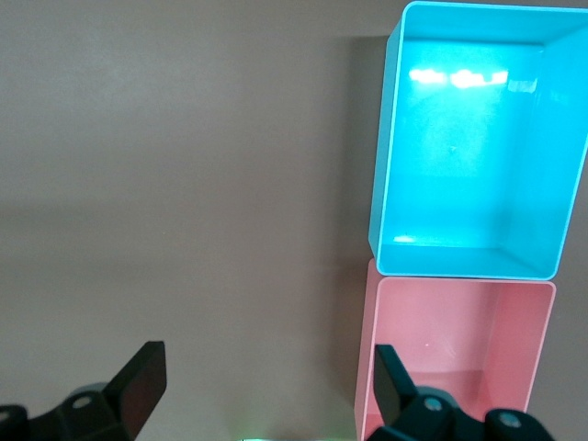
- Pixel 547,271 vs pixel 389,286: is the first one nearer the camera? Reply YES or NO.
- YES
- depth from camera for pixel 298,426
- Approx. 643 mm
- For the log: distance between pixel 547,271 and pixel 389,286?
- Approx. 215 mm
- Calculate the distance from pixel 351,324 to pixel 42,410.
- Approx. 569 mm
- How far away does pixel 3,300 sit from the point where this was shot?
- Approx. 574 mm
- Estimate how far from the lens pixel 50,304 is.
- Approx. 577 mm
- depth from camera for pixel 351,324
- Approx. 591 mm
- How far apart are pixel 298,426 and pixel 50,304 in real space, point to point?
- Approx. 476 mm
